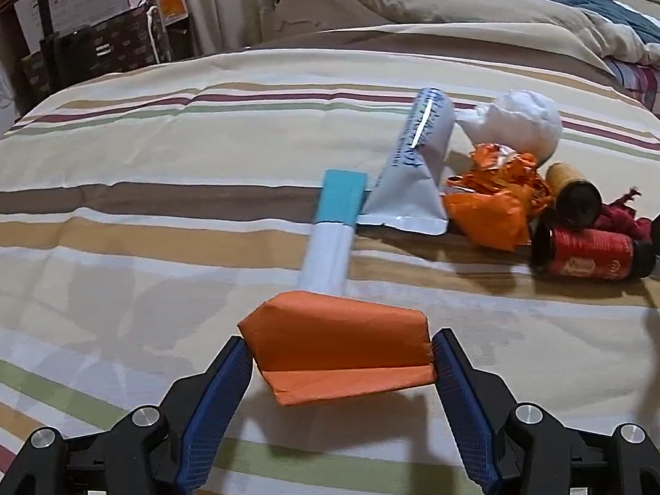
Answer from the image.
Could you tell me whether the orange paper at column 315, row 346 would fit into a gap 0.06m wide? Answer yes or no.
yes
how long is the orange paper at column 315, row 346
0.055m
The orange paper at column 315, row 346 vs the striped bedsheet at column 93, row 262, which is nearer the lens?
the orange paper
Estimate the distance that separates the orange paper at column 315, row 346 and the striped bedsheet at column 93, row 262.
0.144m
